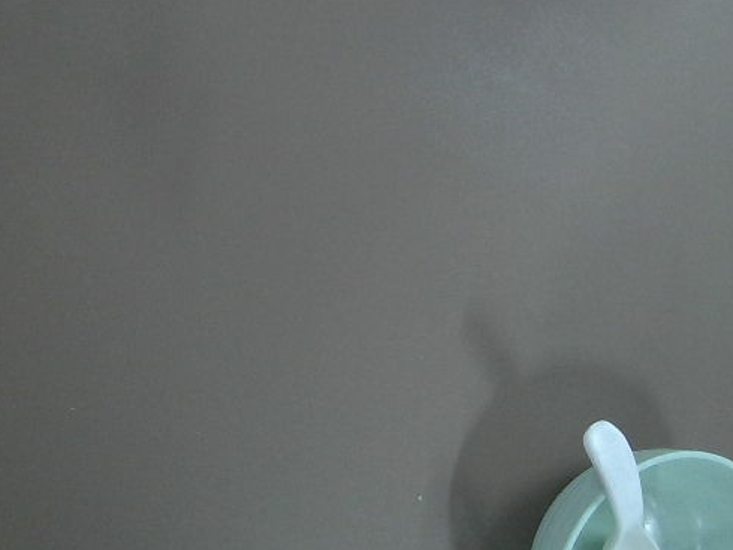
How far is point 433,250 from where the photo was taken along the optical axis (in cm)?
32.8

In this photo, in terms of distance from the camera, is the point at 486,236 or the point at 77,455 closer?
the point at 77,455

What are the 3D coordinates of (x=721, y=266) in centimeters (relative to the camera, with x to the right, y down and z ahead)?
(19.8, -0.5, 38.2)

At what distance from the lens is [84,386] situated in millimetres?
282

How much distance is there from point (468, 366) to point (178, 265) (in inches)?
5.62

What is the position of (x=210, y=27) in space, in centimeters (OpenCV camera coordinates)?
(-6.6, -10.5, 29.7)

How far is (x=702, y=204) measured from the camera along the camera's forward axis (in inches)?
14.86

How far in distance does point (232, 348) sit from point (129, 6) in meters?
0.147

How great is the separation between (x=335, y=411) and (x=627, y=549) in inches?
6.43

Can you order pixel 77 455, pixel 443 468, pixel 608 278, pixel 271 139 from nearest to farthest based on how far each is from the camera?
pixel 77 455 → pixel 271 139 → pixel 443 468 → pixel 608 278

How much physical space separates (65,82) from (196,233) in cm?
7.7

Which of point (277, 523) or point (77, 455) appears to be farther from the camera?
point (277, 523)

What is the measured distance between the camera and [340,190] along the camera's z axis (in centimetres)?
31.4

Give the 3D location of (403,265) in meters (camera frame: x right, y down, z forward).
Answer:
(0.017, -0.005, 0.323)

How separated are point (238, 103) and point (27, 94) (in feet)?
0.267

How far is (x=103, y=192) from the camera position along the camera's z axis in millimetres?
284

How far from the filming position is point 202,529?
296 millimetres

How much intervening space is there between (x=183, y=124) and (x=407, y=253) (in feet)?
0.372

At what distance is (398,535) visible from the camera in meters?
0.323

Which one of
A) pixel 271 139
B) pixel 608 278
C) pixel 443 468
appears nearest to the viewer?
pixel 271 139

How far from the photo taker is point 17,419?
0.901 ft

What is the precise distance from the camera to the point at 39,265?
27.7cm

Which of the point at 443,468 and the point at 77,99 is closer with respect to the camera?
the point at 77,99
